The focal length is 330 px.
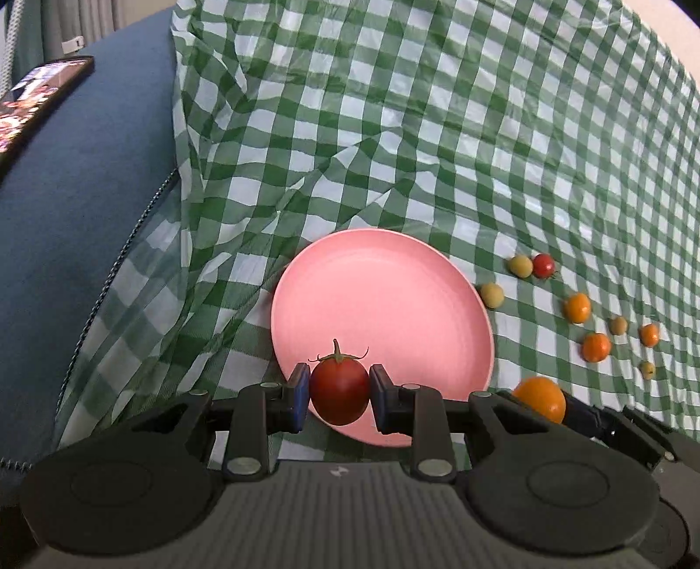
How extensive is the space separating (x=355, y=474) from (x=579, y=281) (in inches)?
18.73

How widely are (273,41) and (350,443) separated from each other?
0.473 m

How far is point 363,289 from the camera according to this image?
29.5cm

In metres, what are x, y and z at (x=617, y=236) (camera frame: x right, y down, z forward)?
(0.490, -0.098, 0.413)

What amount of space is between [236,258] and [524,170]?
44.6 cm

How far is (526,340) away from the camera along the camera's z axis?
0.313 meters

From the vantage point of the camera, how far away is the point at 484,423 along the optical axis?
7.5 cm

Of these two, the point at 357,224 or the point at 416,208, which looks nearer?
the point at 357,224

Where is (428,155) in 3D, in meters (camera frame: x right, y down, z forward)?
(0.124, -0.194, 0.423)

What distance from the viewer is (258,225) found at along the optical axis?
30.6 cm

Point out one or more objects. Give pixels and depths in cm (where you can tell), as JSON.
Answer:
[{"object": "phone", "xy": [31, 110]}, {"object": "orange", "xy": [539, 398], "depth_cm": 15.3}, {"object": "green checked cloth", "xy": [438, 131], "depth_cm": 43.0}, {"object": "red cherry tomato", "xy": [544, 265], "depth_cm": 35.4}, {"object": "pink plate", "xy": [381, 307], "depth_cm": 29.2}, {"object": "blue cushion", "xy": [79, 228], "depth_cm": 16.4}]

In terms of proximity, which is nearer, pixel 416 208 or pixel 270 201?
pixel 270 201

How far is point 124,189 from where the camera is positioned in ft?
0.675

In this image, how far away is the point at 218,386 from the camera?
8.97 inches

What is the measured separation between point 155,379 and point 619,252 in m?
0.675

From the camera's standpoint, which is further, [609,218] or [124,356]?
[609,218]

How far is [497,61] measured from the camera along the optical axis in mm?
365

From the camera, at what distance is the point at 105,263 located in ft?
0.672
